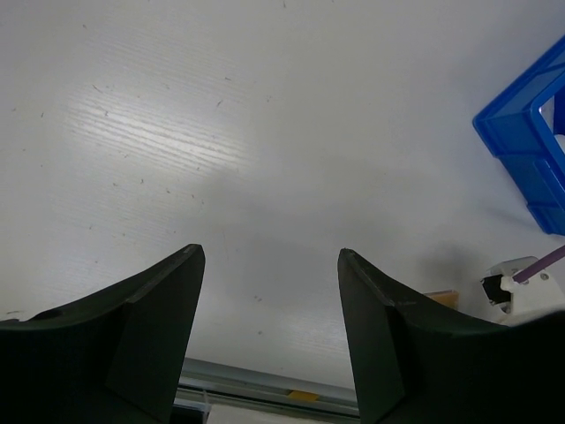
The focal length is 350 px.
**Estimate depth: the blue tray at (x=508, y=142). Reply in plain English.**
By my estimate, the blue tray at (x=508, y=142) is 38.0 centimetres from the camera.

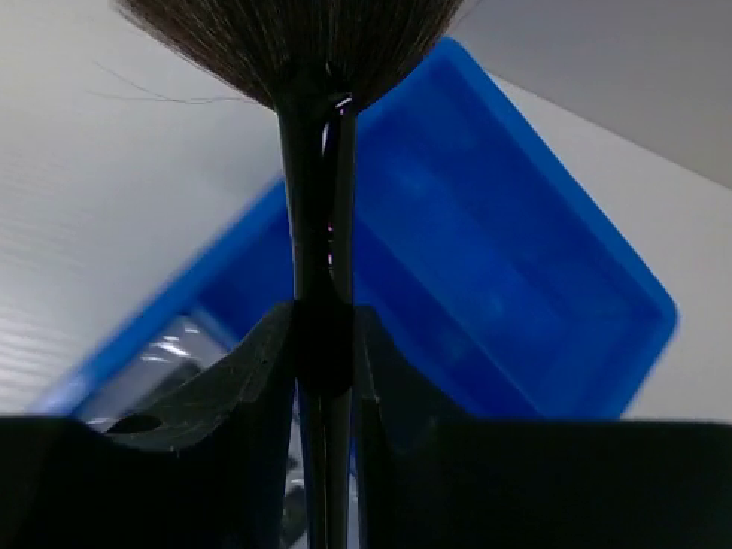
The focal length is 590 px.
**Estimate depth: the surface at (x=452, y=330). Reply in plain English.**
By my estimate, the surface at (x=452, y=330) is 30.5 centimetres from the camera.

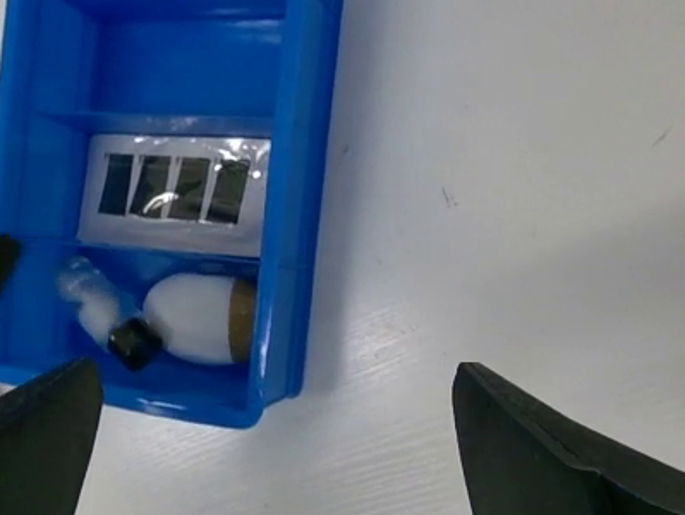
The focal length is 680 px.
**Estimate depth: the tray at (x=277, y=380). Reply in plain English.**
By my estimate, the tray at (x=277, y=380) is 39.0 centimetres from the camera.

